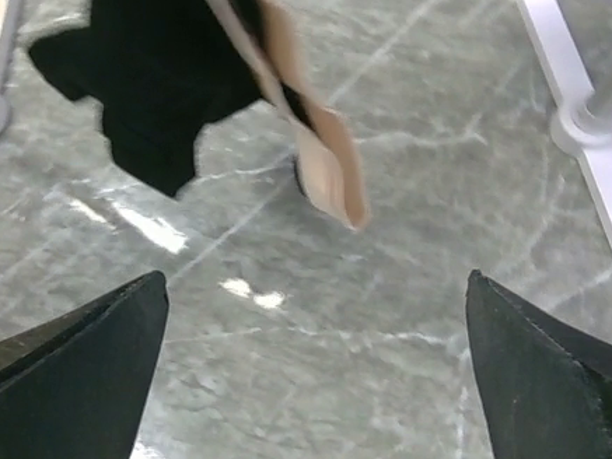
[request] The spot at (423, 442) or the spot at (10, 455), farther from camera?
(A) the spot at (423, 442)
(B) the spot at (10, 455)
[reply] A
[request] How far do you reckon the spot at (423, 442) is from the spot at (373, 318)?
(A) 10 cm
(B) 7 cm
[reply] A
[request] From the viewpoint of this shot, is the spot at (373, 318) under 70 cm away?
(A) Yes
(B) No
[reply] A
[request] Find the depth of the spot at (574, 98).
(A) 68 cm
(B) 47 cm
[reply] B
[request] depth of the spot at (567, 109)
(A) 66 cm
(B) 47 cm
[reply] B
[request] The spot at (289, 448) is how far from the camera?
(A) 44 cm
(B) 31 cm
[reply] A
[request] What is the depth value of the spot at (294, 184)?
(A) 50 cm
(B) 90 cm
[reply] A
